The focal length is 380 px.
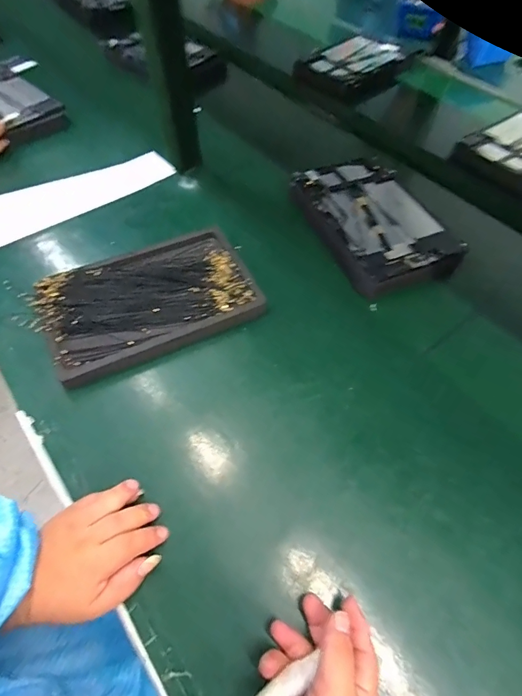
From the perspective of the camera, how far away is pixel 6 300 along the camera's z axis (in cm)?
48.3

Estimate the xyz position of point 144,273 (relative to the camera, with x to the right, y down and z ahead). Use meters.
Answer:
(-0.150, -0.096, 0.489)

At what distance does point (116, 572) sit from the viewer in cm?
31.0

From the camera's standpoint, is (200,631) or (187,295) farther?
(187,295)

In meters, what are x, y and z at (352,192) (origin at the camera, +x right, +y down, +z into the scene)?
(0.139, -0.236, 0.580)

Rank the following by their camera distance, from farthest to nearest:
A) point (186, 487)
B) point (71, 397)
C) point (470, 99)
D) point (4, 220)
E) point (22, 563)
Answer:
point (470, 99)
point (4, 220)
point (71, 397)
point (186, 487)
point (22, 563)

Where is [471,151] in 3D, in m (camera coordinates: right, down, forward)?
(0.367, -0.342, 0.664)

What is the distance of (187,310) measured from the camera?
462mm

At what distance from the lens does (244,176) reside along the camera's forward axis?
621 mm

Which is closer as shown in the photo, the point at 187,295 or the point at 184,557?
the point at 184,557

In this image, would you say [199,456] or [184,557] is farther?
[199,456]

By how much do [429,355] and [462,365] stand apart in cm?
3.7

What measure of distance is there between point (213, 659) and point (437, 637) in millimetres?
183

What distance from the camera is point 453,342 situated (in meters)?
0.464

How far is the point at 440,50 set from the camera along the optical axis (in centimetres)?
84.7

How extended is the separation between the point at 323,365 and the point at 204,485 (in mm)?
182

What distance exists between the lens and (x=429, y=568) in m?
0.336

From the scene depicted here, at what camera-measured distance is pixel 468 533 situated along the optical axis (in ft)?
1.125

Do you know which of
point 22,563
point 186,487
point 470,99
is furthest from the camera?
point 470,99

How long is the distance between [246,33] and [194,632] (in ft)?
7.847

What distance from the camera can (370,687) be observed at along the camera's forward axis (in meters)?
0.256

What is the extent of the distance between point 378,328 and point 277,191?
0.903ft

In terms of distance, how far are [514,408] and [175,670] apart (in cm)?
41.1
